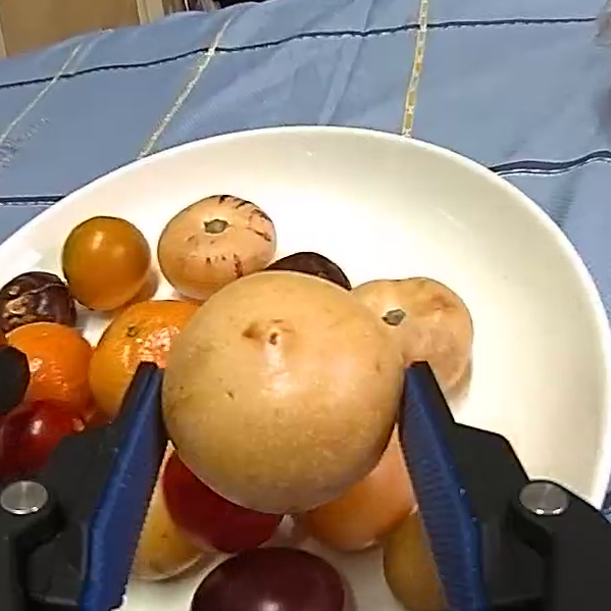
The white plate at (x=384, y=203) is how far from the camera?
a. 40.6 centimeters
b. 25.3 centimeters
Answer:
b
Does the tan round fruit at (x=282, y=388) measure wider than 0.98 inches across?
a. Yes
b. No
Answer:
a
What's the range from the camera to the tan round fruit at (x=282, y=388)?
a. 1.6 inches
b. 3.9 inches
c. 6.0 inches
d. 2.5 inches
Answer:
b
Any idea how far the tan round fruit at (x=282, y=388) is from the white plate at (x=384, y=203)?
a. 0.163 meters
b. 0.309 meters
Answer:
a
